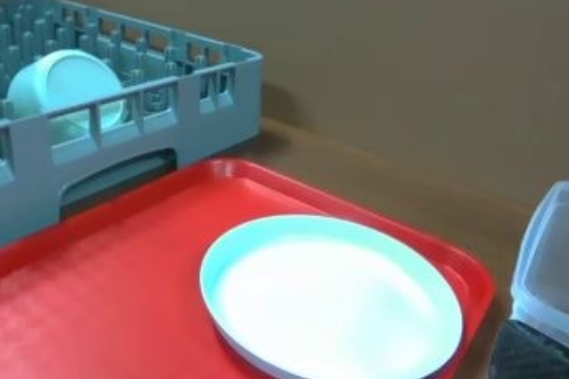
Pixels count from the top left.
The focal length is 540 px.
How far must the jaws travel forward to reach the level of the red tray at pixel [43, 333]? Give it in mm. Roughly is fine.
Roughly 190 millimeters
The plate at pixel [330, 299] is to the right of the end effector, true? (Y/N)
Y
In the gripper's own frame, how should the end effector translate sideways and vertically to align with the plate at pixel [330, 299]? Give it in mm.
70 millimeters right / 195 millimeters down
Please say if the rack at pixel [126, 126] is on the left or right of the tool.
Left
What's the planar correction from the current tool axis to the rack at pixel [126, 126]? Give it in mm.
105 millimeters left / 120 millimeters down
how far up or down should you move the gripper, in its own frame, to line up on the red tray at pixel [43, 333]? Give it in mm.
180 millimeters down
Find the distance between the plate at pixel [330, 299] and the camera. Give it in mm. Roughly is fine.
Roughly 396 millimeters
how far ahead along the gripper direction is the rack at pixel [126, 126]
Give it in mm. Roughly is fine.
Roughly 398 millimeters
